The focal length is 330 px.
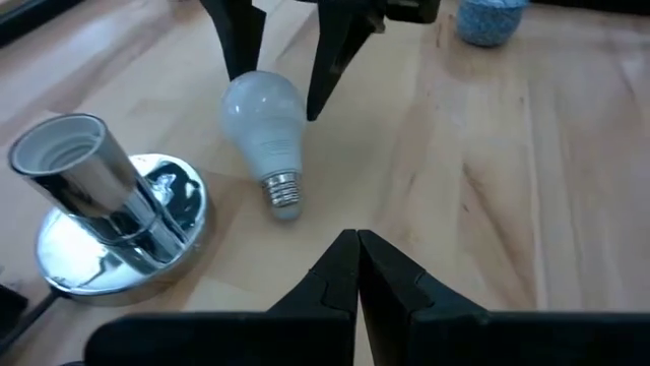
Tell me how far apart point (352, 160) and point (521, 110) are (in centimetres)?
15.4

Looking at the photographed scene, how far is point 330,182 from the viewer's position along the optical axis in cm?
22.9

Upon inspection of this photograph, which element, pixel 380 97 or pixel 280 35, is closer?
pixel 380 97

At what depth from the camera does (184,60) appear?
0.324m

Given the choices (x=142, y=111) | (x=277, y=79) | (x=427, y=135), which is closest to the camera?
(x=277, y=79)

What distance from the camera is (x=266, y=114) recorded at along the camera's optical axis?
199mm

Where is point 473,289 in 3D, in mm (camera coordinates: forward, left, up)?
(182, -81, -57)

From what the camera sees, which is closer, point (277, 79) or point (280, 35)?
point (277, 79)

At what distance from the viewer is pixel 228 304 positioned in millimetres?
178

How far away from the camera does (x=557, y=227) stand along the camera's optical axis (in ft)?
0.674

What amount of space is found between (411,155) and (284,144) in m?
0.099

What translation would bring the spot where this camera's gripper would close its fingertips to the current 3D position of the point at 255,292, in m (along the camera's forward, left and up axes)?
(0.073, 0.050, -0.040)

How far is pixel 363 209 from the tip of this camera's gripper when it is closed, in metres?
0.106

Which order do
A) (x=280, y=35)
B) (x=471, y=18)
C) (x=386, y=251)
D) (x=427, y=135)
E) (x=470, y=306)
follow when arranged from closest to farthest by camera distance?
(x=470, y=306) < (x=386, y=251) < (x=427, y=135) < (x=471, y=18) < (x=280, y=35)

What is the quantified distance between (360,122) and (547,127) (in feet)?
0.493

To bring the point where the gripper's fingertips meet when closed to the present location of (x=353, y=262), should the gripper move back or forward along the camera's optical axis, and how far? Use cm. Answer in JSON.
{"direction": "back", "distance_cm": 3.1}

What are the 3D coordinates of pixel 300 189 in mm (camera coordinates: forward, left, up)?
(204, 17, -2)

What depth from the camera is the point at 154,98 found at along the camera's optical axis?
11.36 inches

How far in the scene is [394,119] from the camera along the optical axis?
0.268 metres

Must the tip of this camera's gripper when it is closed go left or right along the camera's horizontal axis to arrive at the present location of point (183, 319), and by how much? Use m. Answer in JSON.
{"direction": "left", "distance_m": 0.025}

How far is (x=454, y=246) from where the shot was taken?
19.8 cm

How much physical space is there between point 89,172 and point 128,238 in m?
0.047

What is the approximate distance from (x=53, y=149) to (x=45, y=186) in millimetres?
18

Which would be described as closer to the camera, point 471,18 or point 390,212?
point 390,212

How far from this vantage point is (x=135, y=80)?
30.5cm

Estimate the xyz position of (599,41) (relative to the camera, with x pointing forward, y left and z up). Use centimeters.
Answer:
(33.9, -28.3, 15.1)

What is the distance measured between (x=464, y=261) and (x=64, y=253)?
22.5 cm
